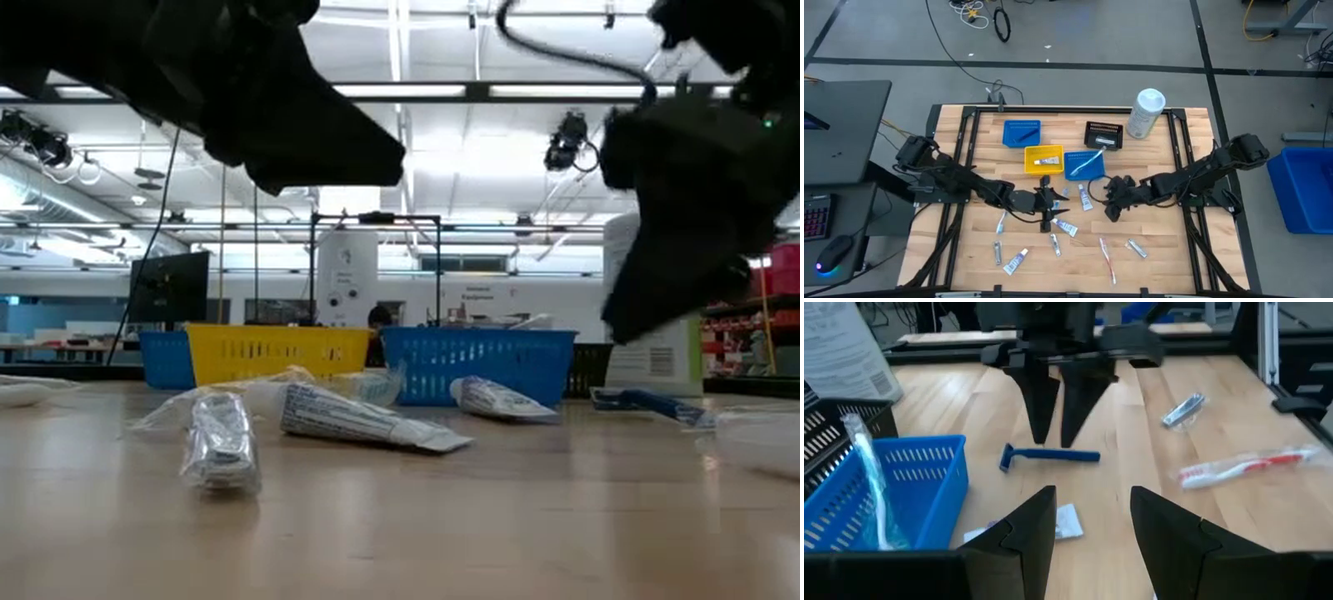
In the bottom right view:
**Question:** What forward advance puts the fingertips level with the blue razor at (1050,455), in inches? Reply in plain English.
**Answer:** In the pointing direction, the distance still to close between the jaws and the blue razor at (1050,455) is 7.7 inches.

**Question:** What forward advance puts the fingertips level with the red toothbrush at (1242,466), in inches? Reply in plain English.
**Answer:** In the pointing direction, the distance still to close between the jaws and the red toothbrush at (1242,466) is 6.6 inches.

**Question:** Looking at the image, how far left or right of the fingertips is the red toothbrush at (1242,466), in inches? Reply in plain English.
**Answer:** The arm's lateral step to align the jaws with the red toothbrush at (1242,466) is 6.8 inches right.

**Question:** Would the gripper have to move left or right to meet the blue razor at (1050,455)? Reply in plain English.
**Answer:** To reach the blue razor at (1050,455), the hand has to go left.

